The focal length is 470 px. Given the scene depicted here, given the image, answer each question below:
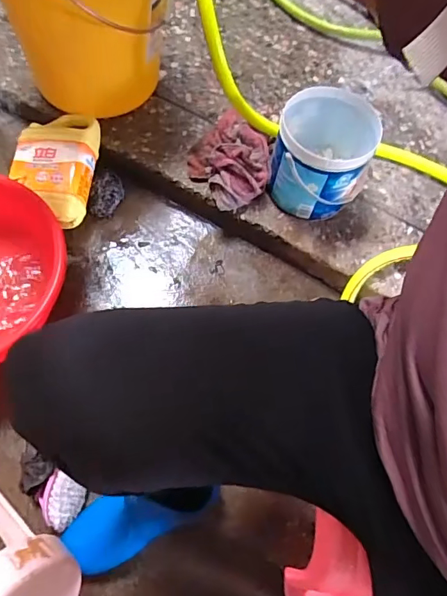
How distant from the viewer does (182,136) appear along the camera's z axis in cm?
94.7

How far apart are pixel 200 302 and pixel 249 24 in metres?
0.729

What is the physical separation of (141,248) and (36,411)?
22.39 inches

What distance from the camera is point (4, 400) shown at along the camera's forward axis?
721mm

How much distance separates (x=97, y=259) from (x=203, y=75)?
480 millimetres

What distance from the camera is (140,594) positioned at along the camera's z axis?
0.643 metres

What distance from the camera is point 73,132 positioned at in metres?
0.859

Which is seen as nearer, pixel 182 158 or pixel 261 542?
pixel 261 542

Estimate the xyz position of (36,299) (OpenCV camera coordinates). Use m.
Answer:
(-0.329, 0.003, 0.814)

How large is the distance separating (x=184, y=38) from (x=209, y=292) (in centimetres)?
64.5

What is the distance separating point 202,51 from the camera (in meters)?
1.072

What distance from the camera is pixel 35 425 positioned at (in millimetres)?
346

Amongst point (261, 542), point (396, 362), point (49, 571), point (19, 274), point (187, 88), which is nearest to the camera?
point (396, 362)

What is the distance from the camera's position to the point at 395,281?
842 millimetres

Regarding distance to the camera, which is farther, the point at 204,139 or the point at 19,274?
the point at 204,139

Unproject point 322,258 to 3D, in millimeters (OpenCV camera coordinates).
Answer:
(176, -71, 845)

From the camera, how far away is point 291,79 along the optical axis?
1066 mm

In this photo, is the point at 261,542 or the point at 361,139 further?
the point at 361,139

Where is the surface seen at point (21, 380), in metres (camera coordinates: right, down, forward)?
(-0.152, 0.062, 0.348)

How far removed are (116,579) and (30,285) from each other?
48.6cm

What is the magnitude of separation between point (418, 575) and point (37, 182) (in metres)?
0.792

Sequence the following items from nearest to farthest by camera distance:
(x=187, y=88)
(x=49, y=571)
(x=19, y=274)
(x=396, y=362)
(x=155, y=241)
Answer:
(x=396, y=362) → (x=49, y=571) → (x=19, y=274) → (x=155, y=241) → (x=187, y=88)

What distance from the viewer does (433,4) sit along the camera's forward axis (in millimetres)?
348
